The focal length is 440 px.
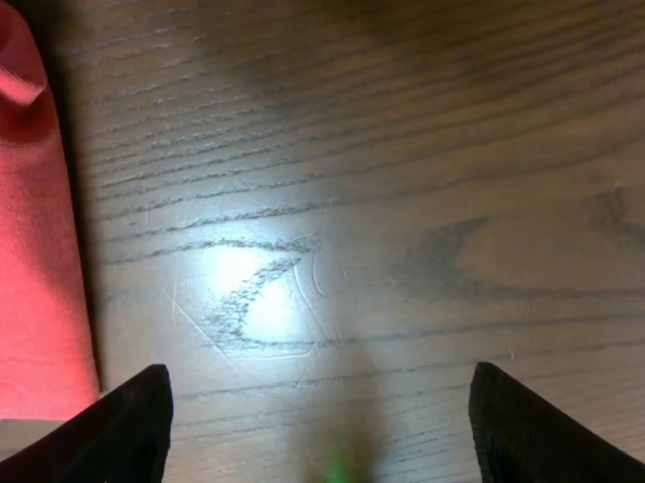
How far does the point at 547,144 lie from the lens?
0.167m

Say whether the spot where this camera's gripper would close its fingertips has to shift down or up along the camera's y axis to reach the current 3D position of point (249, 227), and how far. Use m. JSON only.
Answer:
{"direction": "up", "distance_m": 0.040}

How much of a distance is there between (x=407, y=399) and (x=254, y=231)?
0.384 feet

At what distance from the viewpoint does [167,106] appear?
155 mm

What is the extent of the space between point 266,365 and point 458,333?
3.59 inches

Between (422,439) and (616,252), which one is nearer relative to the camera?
(616,252)

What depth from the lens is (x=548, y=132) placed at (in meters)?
0.165

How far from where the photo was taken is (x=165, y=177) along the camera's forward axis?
0.543 feet

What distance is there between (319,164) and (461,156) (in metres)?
0.055

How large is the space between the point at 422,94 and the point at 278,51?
5.3cm

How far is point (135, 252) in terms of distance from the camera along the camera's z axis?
17.8 centimetres

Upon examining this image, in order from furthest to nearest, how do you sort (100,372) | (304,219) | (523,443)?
(100,372) > (304,219) > (523,443)

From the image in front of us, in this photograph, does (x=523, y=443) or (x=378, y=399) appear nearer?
(x=523, y=443)

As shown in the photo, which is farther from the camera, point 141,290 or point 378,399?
point 378,399

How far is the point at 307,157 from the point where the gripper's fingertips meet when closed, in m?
0.096

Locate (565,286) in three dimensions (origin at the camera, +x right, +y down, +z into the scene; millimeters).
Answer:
(109, 20, 195)

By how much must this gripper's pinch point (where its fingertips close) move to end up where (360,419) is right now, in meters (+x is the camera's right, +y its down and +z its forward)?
(0.021, 0.057, 0.129)

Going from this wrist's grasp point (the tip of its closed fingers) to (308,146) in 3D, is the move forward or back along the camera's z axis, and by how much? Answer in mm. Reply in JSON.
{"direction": "forward", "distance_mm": 68}

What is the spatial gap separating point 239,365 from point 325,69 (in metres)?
0.136

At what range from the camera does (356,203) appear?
0.173m

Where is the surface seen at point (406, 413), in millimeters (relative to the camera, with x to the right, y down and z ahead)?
(43, 88, 224)

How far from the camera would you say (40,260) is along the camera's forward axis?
15.8 cm

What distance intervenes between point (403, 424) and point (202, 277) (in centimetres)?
13.0

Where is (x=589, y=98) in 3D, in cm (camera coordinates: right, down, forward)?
(9.8, -5.3, 16.0)

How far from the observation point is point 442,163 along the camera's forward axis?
0.551ft

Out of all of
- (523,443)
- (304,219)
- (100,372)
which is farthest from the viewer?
(100,372)

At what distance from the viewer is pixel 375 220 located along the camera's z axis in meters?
0.177
